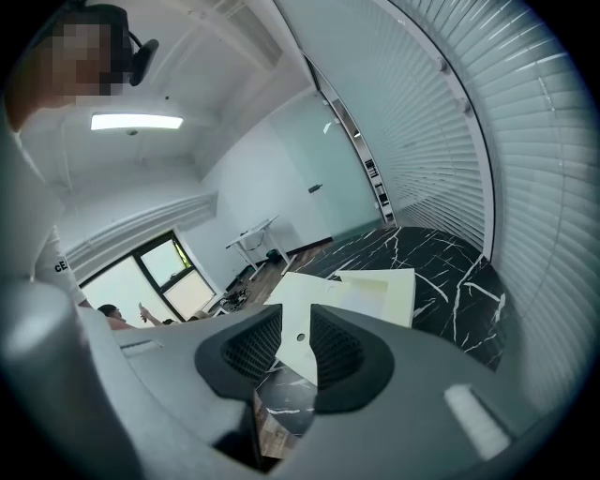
(1) Which is nearer to us in this shot, the surface at (180,282) or the folder seen at (375,291)?
Solution: The folder seen at (375,291).
(2) Estimate how far from the lens the surface at (241,162) is. (Unit: metres)
Solution: 2.34 meters.
(3) Is distance camera to the surface at (214,117) smaller than 5 meters? True or false?
Solution: True.
(4) how far between the surface at (322,223) and the folder seen at (375,291)
(Unit: metres)
Solution: 2.01 meters.
(5) Report the depth value at the surface at (184,129). (Unit: metres)
Solution: 1.88 meters.
(6) Along the viewing direction, how far away is the surface at (217,150) in metres?
Solution: 2.41 meters.
(7) From where this photo was taken, how far away is the surface at (330,234) in metres?
Solution: 2.30 meters.
